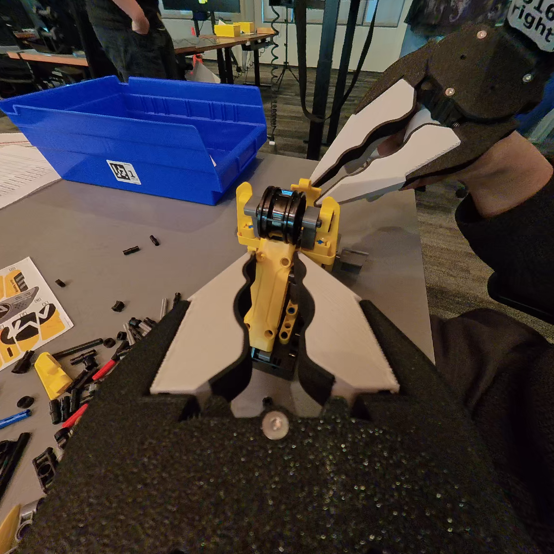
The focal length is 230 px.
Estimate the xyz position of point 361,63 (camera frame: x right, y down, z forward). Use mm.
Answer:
(391, -990, 1077)

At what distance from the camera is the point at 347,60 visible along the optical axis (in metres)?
1.859

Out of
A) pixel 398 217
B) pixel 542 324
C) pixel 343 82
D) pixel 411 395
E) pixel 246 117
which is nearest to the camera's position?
pixel 411 395

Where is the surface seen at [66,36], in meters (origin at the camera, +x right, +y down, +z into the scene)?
(-1.408, -1.611, 1.557)

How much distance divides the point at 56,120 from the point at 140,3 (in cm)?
144.7

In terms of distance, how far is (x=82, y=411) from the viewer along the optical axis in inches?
6.07

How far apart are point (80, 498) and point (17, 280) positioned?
0.966 feet

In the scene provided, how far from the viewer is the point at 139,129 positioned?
263 mm

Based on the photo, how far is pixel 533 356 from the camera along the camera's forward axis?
257 millimetres

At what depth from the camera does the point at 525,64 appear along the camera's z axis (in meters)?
0.149

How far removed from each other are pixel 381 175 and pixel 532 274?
0.714 feet

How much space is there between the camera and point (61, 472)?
1.88 inches

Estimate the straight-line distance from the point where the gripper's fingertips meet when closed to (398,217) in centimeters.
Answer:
24.7

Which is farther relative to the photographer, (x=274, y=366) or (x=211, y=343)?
(x=274, y=366)

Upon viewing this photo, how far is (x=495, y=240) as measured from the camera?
0.248 metres

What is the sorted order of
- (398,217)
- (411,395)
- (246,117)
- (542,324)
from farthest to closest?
(542,324) → (246,117) → (398,217) → (411,395)

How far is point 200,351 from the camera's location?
7.3cm

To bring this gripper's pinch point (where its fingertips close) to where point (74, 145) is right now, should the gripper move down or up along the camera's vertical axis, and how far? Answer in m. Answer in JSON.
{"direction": "up", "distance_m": 0.160}

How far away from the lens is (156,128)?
0.838 feet

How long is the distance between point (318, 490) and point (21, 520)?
0.605 ft

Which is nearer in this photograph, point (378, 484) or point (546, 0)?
point (378, 484)

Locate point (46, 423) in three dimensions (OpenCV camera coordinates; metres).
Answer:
(-0.153, 0.097, 0.154)

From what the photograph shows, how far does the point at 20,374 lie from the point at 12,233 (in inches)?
8.17

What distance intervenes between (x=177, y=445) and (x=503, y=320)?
434mm

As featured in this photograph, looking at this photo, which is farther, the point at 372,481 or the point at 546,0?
the point at 546,0

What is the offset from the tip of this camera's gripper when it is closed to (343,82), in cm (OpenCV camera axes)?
(57.6, -166.6, 185.1)

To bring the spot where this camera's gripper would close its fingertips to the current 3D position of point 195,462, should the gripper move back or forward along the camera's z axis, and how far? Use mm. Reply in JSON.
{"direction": "back", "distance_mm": 107}
